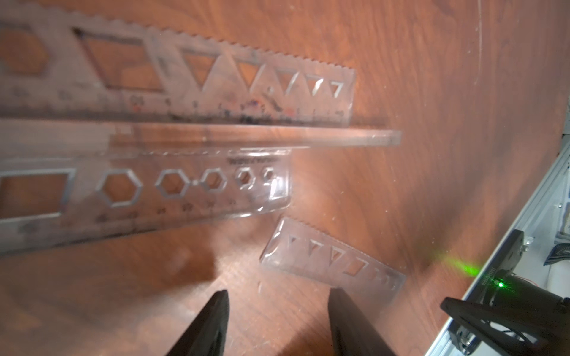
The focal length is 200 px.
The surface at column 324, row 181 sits 126 millimetres from the camera.
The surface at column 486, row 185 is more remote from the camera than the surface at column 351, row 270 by 77 millimetres.
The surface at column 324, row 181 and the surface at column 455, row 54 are 147 millimetres apart.
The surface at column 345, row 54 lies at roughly 112 millimetres from the camera.
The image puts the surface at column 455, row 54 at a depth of 156 millimetres.
